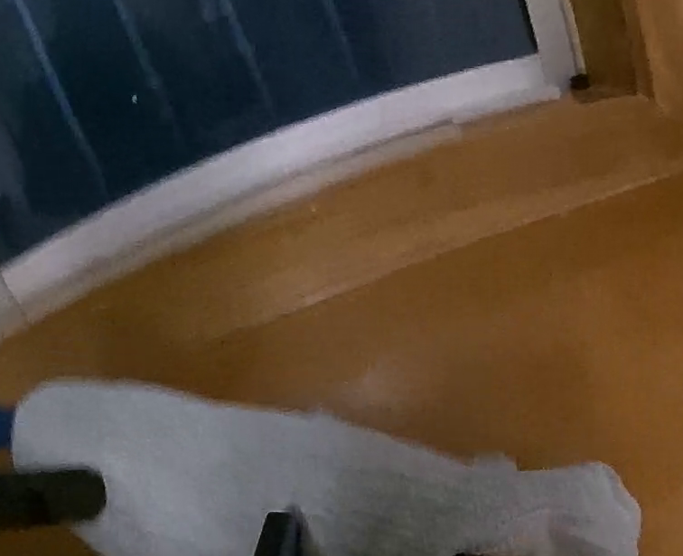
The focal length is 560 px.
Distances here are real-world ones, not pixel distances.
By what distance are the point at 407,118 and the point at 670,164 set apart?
0.862 feet

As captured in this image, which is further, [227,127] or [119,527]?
[227,127]

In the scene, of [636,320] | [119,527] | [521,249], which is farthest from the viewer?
[521,249]

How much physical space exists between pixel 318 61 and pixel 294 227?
17.2 centimetres

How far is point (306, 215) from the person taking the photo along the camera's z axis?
0.45 m

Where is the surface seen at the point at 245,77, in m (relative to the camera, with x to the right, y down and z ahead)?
(-0.090, -0.193, 0.496)

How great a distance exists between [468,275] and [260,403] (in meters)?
0.19

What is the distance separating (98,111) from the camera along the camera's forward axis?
486 mm

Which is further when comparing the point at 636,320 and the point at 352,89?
the point at 352,89

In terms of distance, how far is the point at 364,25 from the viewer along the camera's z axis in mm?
491

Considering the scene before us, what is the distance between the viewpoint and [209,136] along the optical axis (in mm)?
510

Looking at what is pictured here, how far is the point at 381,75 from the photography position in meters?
0.51

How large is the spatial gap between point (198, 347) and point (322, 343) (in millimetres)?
128

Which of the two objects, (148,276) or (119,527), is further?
(148,276)

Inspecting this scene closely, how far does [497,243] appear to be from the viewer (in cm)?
45.9

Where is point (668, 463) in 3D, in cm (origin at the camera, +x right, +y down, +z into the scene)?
(15.3, 8.0, 21.3)

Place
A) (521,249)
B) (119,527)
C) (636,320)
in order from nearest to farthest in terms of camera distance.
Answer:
(119,527) < (636,320) < (521,249)

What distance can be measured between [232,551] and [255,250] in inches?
13.39

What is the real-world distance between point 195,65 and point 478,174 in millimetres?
277

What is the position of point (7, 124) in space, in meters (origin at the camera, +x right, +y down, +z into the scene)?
(-0.333, -0.170, 0.472)

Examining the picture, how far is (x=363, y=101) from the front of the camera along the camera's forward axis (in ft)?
1.69

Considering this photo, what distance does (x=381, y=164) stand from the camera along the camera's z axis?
0.46 meters

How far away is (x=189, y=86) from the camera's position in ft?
1.61
